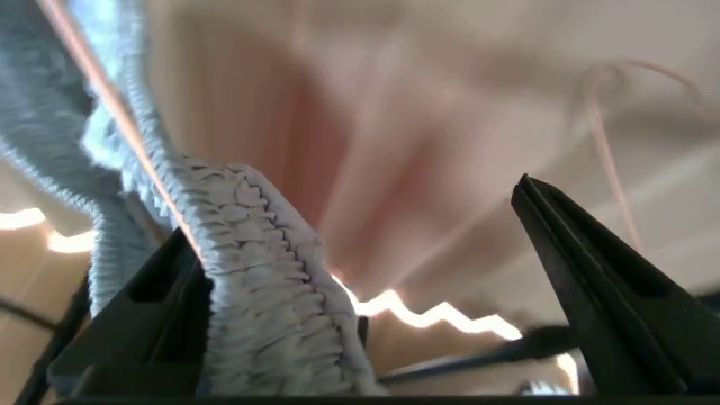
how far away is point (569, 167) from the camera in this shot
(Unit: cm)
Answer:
About 54.4 cm.
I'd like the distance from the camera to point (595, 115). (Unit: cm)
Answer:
It's about 45.8 cm away.
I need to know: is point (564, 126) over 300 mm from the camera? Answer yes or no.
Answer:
yes
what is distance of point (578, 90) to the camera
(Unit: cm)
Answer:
Estimated at 42.7 cm.
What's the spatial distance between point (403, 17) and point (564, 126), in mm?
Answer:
That's roughly 263 mm.
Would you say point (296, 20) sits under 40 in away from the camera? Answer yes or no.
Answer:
yes
